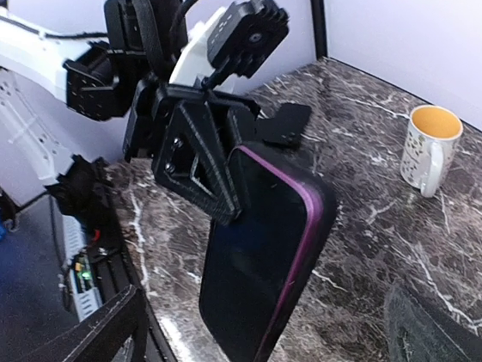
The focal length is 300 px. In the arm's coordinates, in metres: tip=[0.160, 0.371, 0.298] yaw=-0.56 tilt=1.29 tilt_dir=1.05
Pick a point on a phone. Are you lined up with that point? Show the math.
Phone: at (261, 256)
Where the gripper would land if lowered vertically: below the image
Error right in the image ~ -0.007 m
Error up in the image ~ 0.039 m
Image right, in the arm's axes = (cos(yaw), sin(yaw)) = (cos(-0.56), sin(-0.56)) = (0.847, -0.531)
Image up, in the arm's axes = (-sin(yaw), cos(yaw)) = (0.531, 0.847)
Move = error right * image right + error up * image up = -0.007 * (0.847, -0.531) + 0.039 * (0.531, 0.847) = (0.015, 0.037) m
Goal = tip + move = (0.160, 0.371) + (0.015, 0.037) = (0.175, 0.408) m
Distance to move = sqrt(0.015**2 + 0.037**2) = 0.040 m
Lined up (within 0.02 m)? 0.040 >= 0.02, so no
